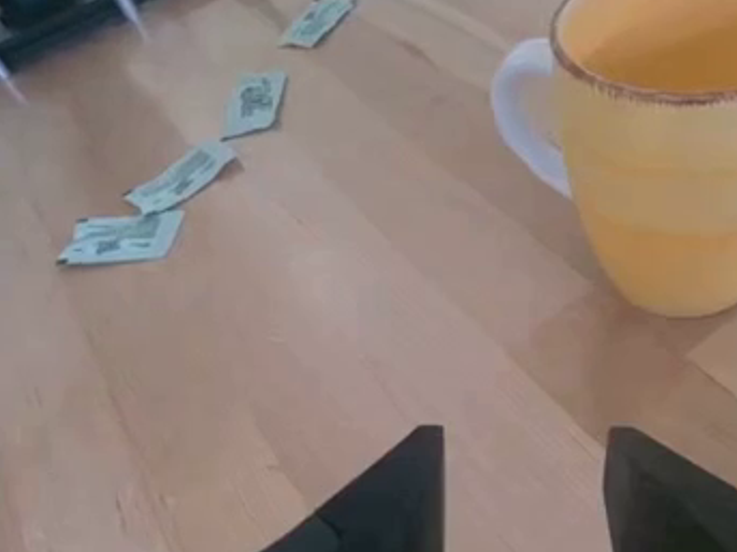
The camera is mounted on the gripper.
closer_to_gripper the packets located at (123, 237) or the mug located at (697, 125) = The mug.
